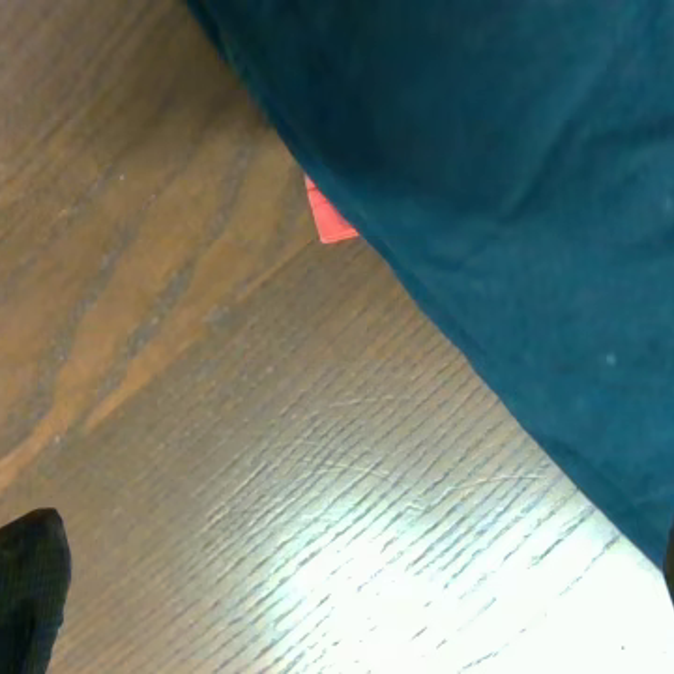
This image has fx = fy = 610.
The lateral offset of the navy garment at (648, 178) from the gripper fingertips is 95 mm right.
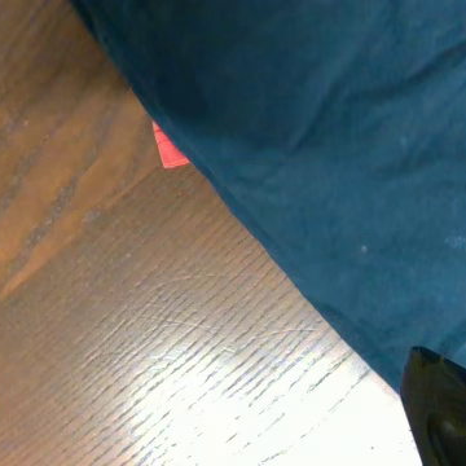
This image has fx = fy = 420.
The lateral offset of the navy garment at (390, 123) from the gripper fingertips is 95 mm right.
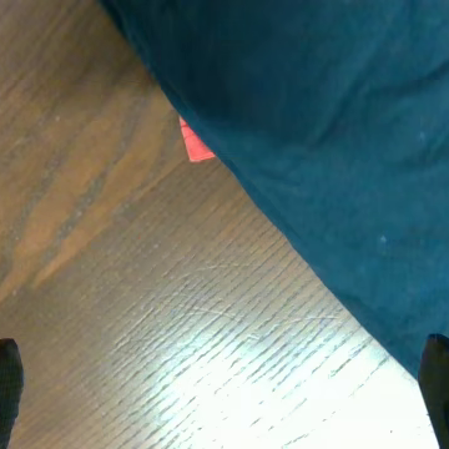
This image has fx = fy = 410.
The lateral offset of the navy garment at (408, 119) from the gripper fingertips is 95 mm right.
